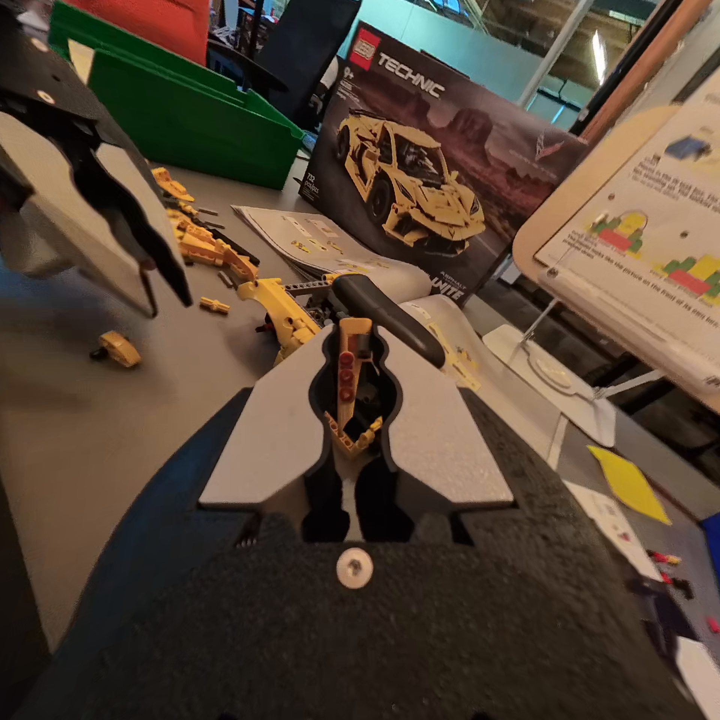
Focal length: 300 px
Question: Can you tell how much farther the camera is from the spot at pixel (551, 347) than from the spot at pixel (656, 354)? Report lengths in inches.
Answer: 97.9

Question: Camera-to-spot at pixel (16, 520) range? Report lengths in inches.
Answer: 5.1

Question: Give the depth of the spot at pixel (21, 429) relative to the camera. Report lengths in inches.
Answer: 6.0

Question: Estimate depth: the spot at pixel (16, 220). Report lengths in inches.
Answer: 5.9

